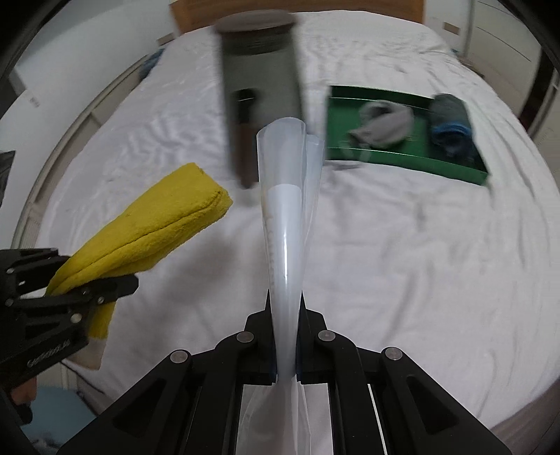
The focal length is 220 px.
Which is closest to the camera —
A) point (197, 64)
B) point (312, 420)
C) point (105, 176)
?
point (312, 420)

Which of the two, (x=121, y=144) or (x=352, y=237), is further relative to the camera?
(x=121, y=144)

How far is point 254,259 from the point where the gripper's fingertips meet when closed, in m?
0.087

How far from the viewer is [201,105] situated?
1.218 ft

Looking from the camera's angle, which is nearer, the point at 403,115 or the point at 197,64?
the point at 403,115

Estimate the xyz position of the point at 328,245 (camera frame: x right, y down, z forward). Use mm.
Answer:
(44, 6, 204)

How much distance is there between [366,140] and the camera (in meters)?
0.239

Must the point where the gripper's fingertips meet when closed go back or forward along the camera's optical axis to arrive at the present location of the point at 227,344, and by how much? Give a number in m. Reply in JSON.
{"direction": "back", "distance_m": 0.058}

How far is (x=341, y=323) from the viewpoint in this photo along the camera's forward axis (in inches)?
6.76

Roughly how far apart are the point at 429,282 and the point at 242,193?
8.90 inches

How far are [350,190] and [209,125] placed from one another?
26.9cm

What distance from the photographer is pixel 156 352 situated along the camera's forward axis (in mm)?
184

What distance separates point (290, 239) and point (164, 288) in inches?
7.48

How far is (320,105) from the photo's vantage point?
0.999ft

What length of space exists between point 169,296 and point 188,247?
0.060m

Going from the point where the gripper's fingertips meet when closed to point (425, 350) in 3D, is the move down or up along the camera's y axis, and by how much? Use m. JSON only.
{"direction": "down", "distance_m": 0.064}

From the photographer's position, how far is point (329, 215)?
0.218 metres

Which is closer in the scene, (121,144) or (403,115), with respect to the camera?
(403,115)

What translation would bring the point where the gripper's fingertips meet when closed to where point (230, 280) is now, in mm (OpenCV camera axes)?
(-52, 4, 75)

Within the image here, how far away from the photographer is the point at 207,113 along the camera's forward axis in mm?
347

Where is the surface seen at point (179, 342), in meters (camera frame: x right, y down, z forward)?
(-0.106, 0.106, 0.185)

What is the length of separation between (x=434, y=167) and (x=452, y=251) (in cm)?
12.1

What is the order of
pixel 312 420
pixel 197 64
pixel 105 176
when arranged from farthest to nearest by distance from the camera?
pixel 197 64 > pixel 105 176 > pixel 312 420

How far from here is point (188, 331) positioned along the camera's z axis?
0.619 feet

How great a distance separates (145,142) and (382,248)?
472 millimetres

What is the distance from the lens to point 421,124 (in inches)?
10.55

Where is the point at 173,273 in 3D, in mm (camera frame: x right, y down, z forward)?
(-124, 39, 219)
